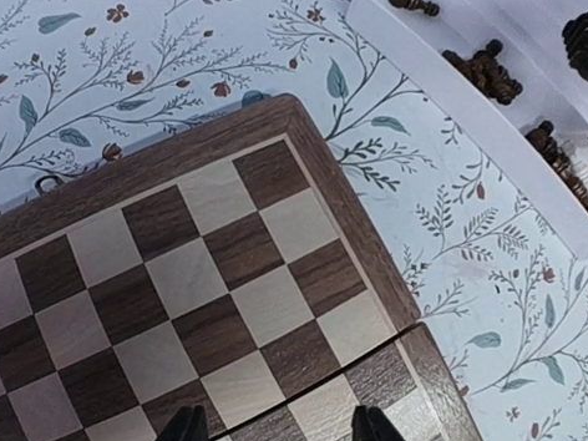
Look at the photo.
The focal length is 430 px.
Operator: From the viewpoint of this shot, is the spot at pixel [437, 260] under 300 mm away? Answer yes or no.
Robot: yes
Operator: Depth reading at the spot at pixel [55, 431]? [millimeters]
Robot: 159 mm
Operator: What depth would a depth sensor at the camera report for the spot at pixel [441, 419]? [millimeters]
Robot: 197 mm
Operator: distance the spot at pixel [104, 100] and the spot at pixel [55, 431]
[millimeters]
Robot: 189 mm
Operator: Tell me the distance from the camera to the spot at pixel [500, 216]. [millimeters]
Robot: 268 mm
